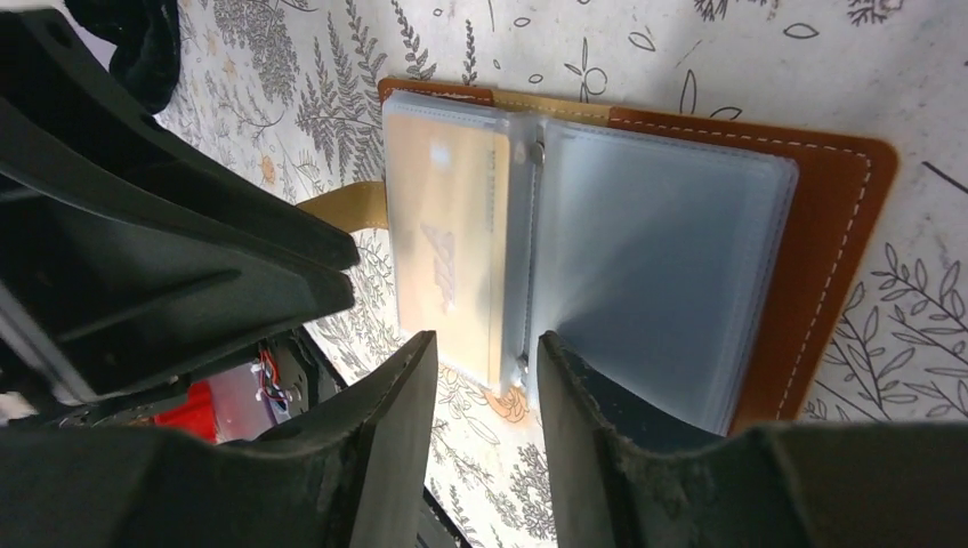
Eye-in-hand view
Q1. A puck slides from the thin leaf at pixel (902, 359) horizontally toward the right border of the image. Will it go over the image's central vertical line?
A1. no

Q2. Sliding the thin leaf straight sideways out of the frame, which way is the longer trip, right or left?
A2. left

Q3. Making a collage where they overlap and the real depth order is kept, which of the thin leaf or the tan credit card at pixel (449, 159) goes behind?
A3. the tan credit card

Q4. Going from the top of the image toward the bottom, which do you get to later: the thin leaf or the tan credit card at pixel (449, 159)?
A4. the thin leaf

